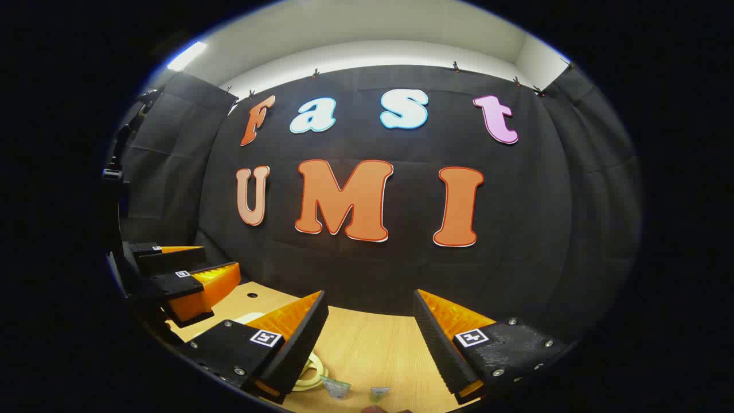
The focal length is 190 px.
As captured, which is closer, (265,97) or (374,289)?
(374,289)

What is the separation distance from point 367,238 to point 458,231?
0.319 metres

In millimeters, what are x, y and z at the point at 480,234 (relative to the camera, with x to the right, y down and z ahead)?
(393, 90, 555)

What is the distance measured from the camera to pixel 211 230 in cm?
83.9

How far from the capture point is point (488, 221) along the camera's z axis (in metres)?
0.546

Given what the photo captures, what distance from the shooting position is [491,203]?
0.542 metres

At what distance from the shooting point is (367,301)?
658 mm

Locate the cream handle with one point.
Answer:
[312, 373]

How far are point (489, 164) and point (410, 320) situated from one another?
0.741m

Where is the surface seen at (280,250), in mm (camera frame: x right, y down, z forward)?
(-387, 193, 729)

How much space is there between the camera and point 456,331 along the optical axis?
7.3cm

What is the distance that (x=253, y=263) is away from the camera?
775 millimetres

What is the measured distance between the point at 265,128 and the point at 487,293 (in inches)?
51.87

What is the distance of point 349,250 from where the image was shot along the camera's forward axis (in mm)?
659

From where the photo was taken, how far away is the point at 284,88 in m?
0.727

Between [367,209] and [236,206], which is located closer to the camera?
[367,209]

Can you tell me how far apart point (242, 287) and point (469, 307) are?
1.052 metres

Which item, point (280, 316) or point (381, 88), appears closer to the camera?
point (280, 316)
